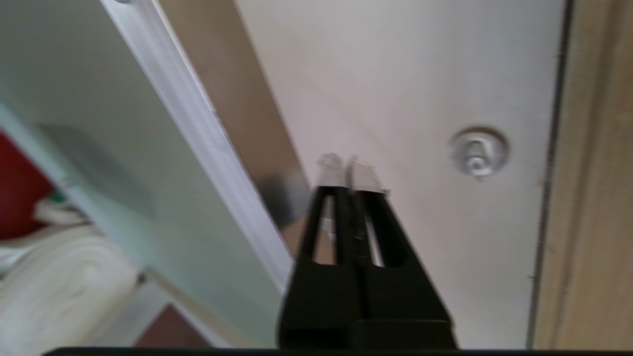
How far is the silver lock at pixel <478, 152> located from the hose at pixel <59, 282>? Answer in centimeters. ~69.9 cm
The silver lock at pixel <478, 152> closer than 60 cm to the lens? Yes
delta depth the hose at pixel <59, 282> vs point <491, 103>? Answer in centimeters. ~29.9 cm
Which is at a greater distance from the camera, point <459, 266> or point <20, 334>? Point <20, 334>
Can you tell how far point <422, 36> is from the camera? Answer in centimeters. ~25.9 cm
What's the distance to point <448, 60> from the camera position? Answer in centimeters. ~26.2 cm
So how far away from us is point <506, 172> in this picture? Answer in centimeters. ~29.9 cm
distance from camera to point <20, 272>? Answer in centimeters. ~52.4 cm
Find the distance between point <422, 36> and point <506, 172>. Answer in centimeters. ~14.8 cm
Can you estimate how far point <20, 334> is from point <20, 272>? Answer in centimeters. ~10.5 cm
